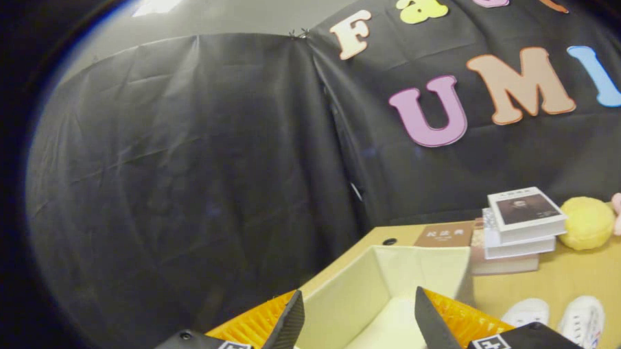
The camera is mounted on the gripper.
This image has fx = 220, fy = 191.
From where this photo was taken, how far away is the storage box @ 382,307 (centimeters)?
roughly 35.3 centimeters

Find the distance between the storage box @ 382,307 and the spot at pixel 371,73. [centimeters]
roughly 118.4 centimeters

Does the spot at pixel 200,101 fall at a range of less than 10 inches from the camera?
no

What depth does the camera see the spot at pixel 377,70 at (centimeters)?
roughly 104.0 centimeters

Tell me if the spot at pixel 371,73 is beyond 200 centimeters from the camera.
no

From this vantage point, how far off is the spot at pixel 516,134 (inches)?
roughly 23.5 inches

